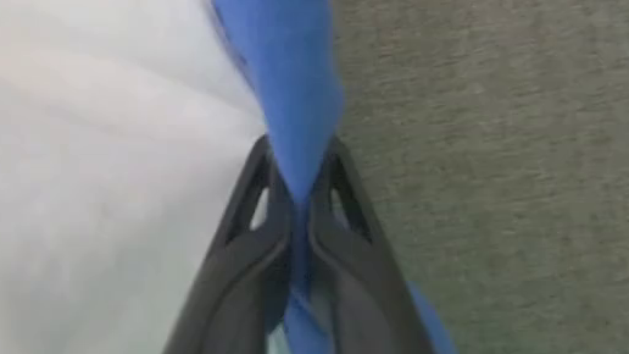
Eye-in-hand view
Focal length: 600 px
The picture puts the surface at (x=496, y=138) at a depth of 13 cm.
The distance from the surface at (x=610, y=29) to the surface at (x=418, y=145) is 5 cm.
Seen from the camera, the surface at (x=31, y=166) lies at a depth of 13 cm.
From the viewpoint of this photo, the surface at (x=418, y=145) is 13 cm away.
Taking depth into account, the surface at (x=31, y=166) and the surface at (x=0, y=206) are 1 cm apart.
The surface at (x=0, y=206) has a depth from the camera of 12 cm.
